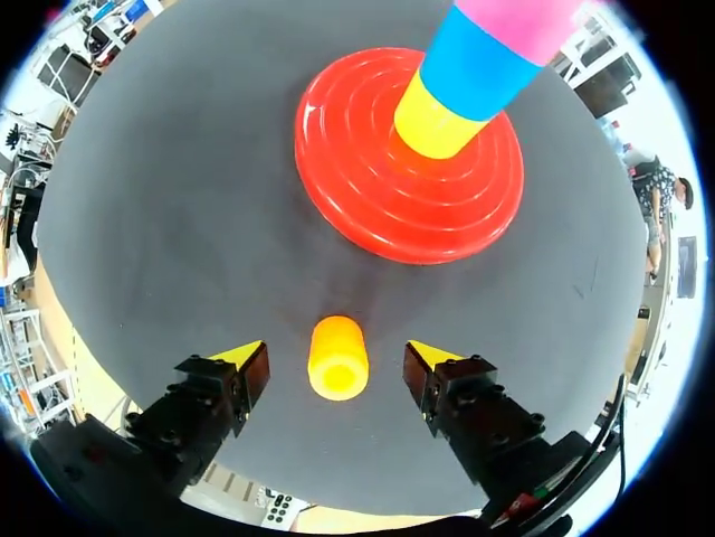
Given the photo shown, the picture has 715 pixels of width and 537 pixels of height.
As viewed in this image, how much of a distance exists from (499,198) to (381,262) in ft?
0.300

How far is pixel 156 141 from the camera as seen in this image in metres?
0.138

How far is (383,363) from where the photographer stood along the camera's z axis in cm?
14.8

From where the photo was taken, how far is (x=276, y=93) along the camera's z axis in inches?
5.59

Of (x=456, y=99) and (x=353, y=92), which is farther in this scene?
(x=353, y=92)

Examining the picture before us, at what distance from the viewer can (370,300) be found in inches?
5.78

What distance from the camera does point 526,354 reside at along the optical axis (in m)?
0.152

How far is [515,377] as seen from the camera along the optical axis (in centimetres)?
15.2

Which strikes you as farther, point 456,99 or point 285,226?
point 285,226

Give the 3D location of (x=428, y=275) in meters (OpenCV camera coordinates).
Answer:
(0.055, 0.009, 0.148)

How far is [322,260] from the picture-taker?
0.145 metres

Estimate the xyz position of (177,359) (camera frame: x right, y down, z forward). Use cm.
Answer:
(-13.4, 7.9, 14.3)

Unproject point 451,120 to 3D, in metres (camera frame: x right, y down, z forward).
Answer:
(0.050, -0.065, 0.087)

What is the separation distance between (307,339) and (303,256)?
0.175 ft

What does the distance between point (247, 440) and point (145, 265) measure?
0.168 meters

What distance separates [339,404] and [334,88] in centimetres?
21.4

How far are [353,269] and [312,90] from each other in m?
0.120

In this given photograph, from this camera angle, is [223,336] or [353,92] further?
[223,336]

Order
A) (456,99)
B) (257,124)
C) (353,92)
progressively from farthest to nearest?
1. (257,124)
2. (353,92)
3. (456,99)

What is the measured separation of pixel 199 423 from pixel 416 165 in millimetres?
152

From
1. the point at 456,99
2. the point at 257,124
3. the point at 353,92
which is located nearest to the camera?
the point at 456,99

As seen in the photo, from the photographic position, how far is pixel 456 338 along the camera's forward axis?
15.0 centimetres

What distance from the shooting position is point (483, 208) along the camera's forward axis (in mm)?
126
